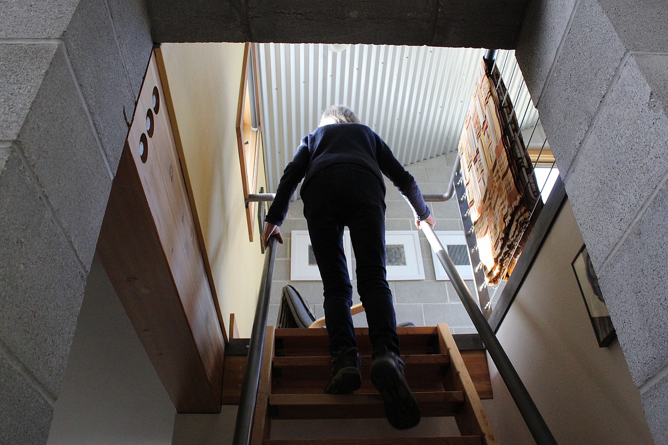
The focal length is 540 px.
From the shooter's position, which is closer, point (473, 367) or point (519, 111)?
point (473, 367)

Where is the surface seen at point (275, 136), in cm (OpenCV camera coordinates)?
(-54, -80, 506)

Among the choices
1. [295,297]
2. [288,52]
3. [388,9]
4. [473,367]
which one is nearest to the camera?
[388,9]

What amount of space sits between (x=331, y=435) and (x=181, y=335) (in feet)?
2.52

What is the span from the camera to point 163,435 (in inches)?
122

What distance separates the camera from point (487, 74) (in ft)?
8.30

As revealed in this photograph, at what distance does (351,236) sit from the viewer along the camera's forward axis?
2.00 meters

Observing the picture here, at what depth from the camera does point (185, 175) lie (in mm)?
1906

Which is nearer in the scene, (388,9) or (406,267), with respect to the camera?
(388,9)

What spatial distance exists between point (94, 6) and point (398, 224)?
174 inches

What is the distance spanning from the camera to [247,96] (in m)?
4.10

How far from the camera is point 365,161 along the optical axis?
6.77 feet

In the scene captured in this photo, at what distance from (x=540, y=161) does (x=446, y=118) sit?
1034mm

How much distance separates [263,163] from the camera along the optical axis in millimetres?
5196

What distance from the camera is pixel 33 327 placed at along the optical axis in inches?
30.5

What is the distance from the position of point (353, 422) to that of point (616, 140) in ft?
5.51

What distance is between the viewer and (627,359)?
96 cm

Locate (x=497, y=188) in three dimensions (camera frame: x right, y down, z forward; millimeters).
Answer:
(697, -145, 2317)

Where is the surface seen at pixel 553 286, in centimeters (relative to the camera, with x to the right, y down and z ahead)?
(75, 22, 185)

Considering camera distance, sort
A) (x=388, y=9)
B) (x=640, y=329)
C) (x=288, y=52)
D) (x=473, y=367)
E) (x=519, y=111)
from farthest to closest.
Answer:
(x=519, y=111)
(x=288, y=52)
(x=473, y=367)
(x=388, y=9)
(x=640, y=329)

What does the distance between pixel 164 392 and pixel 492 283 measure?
163cm

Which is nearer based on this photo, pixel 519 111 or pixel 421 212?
pixel 421 212

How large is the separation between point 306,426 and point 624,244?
64.6 inches
